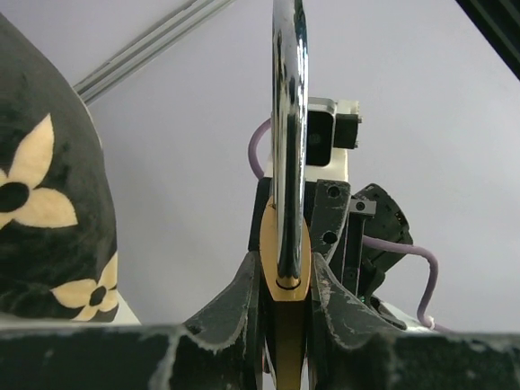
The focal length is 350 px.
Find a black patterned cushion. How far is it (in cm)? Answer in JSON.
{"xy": [58, 252], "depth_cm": 40.4}
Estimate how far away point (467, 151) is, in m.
0.701
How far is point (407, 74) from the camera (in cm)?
70.9
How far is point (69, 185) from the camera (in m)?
0.396
